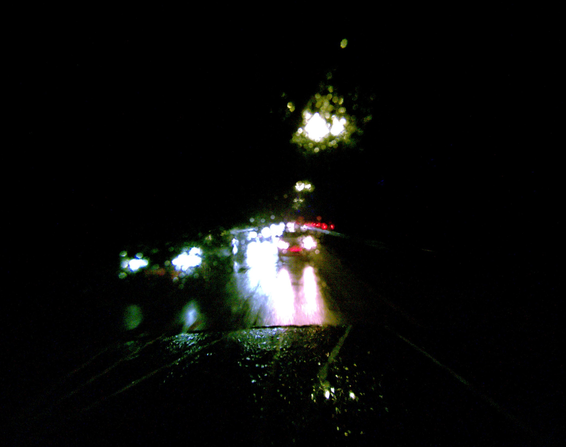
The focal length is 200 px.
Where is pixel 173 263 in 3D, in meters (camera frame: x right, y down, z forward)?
(-2.74, 0.93, 4.92)

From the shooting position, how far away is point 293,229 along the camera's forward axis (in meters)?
10.4

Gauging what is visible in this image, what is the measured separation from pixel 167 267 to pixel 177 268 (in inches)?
9.2

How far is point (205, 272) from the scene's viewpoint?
5.82m

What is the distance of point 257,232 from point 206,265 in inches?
550

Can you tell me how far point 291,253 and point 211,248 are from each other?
146 inches

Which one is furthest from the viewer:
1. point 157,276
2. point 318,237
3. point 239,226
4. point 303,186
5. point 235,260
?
point 239,226

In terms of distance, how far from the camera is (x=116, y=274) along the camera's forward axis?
25.4ft

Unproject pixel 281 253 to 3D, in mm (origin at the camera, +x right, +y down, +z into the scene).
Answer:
(-134, 1224, 8796)

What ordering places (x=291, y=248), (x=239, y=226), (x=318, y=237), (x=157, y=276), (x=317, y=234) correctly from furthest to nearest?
(x=239, y=226), (x=317, y=234), (x=318, y=237), (x=291, y=248), (x=157, y=276)

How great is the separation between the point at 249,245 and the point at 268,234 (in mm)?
4233

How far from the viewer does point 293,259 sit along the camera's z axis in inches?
349

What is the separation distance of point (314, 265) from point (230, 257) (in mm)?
3507

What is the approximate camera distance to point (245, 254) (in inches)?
447

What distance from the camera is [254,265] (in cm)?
829

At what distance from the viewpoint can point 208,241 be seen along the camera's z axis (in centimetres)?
671

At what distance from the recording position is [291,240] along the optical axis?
8.50 m

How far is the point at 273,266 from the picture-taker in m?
7.95

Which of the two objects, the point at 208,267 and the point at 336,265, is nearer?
the point at 208,267

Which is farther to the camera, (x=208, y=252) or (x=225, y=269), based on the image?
(x=225, y=269)

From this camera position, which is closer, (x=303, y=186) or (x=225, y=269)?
(x=225, y=269)

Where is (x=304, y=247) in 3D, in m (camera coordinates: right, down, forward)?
(0.90, 0.97, 8.94)

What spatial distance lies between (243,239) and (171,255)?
60.5 feet
